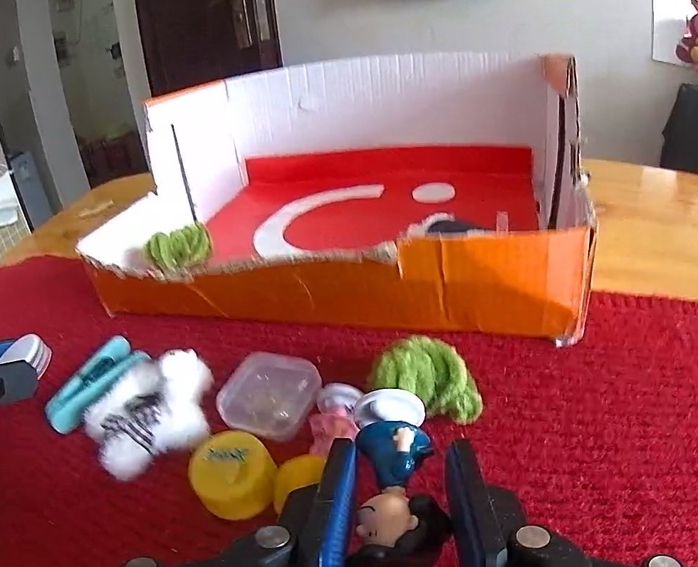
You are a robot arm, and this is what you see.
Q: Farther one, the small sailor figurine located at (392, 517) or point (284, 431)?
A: Point (284, 431)
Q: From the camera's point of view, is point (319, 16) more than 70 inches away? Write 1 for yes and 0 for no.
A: 0
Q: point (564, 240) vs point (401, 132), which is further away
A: Point (401, 132)
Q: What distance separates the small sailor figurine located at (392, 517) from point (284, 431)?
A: About 2.6 inches
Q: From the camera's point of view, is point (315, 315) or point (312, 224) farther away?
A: Point (312, 224)
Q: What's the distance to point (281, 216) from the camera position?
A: About 13.0 inches
